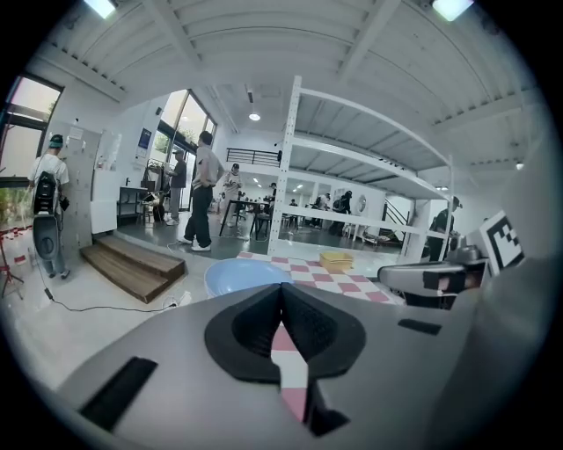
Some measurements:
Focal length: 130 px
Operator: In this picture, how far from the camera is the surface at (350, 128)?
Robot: Approximately 103.7 cm
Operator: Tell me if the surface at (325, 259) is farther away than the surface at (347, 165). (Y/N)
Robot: N
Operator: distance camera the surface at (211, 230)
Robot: Approximately 267.7 cm
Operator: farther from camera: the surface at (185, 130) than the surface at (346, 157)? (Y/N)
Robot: Y
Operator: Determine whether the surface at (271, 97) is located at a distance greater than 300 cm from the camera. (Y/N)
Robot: Y
